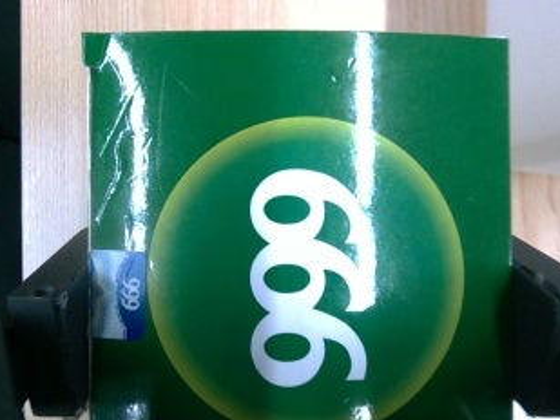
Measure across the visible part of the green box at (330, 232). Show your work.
Physical size ≈ 7.8 cm
Opposite edges: (91, 232), (510, 232)
Size in the image = 510 - 91 = 419 px
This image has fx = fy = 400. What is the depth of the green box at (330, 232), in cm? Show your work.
Distance = focal length × physical size / size in the image = 400 × 7.8 / 419 = 7.4 cm
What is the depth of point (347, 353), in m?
0.07
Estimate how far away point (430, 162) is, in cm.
7.2
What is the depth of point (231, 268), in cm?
7.2
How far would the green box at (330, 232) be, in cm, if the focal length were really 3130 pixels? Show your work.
Distance = focal length × physical size / size in the image = 3130 × 7.8 / 419 = 58.3 cm
